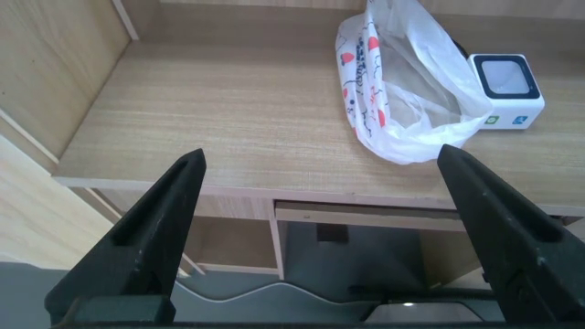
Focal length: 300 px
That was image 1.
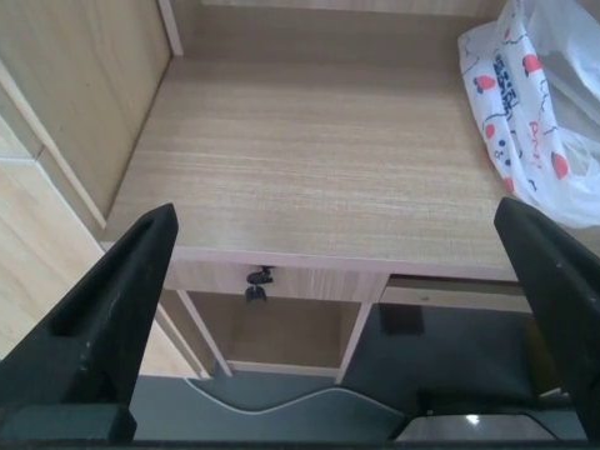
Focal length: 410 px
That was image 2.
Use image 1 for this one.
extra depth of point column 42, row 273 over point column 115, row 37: 48.6 cm
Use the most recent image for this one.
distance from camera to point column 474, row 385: 98.0 cm
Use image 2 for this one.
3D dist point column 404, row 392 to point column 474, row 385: 17.1 cm
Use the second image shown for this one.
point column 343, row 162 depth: 47.5 cm
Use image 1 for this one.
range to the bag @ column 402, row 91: 49.6 cm
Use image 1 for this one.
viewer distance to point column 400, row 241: 105.3 cm
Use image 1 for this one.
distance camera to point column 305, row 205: 48.2 cm
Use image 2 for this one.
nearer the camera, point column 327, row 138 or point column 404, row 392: point column 327, row 138
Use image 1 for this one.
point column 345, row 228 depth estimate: 108.4 cm
